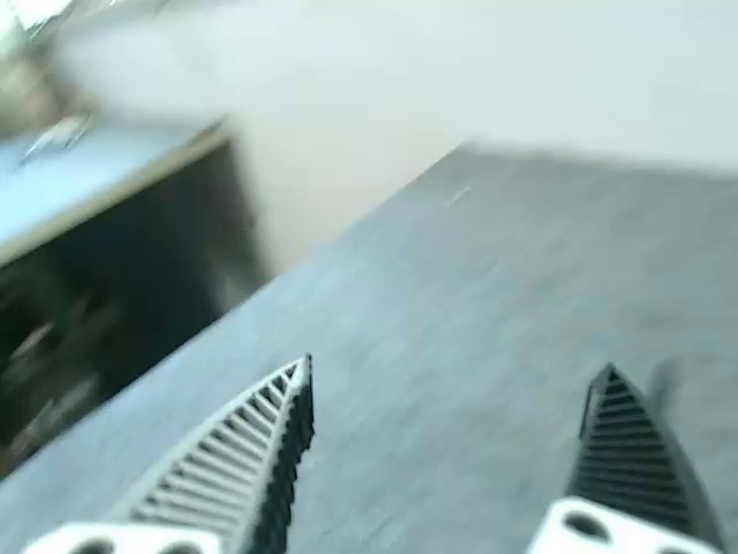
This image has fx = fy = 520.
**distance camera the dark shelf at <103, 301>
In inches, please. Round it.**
It's roughly 60 inches from the lens.

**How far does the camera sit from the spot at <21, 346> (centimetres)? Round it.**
Looks like 148 centimetres.

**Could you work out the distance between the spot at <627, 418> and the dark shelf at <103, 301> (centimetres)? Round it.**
approx 165 centimetres

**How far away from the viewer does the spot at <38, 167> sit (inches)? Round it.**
49 inches from the camera.

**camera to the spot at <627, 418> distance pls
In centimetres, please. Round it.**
The spot at <627, 418> sits about 10 centimetres away.

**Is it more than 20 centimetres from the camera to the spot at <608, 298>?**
yes

